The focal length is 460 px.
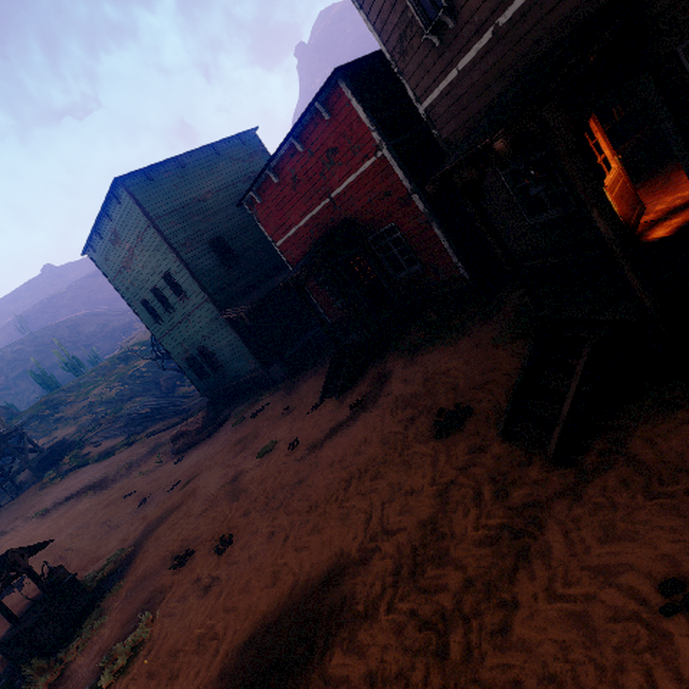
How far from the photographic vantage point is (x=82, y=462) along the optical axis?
3018 centimetres

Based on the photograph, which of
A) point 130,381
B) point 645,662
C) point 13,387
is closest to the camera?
point 645,662

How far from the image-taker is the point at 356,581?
20.7 feet

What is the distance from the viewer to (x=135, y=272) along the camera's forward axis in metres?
23.6

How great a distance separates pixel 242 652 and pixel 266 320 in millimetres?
16599

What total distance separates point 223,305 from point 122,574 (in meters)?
11.4

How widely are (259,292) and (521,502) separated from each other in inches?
658

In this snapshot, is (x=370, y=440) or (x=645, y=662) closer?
(x=645, y=662)

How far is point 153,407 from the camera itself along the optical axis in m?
38.3

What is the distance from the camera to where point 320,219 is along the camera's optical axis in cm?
1507

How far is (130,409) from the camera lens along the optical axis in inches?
1530

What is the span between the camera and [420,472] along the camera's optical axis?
7.49 meters

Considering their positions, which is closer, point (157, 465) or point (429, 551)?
point (429, 551)

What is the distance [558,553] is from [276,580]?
4.68 metres

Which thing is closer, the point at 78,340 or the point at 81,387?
the point at 81,387

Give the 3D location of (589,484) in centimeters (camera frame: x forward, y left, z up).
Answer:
(510, -274, -155)

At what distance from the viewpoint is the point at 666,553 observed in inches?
156

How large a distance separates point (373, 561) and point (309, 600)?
1066 mm

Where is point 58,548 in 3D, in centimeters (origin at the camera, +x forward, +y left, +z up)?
(1825, 1059, -753)

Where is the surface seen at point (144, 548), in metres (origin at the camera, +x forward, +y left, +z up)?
(13.21, 5.40, -5.51)

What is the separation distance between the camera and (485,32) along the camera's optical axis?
6870mm

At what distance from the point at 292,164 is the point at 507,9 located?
29.4ft

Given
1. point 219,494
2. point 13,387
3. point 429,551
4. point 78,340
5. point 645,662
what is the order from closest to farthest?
point 645,662 < point 429,551 < point 219,494 < point 13,387 < point 78,340
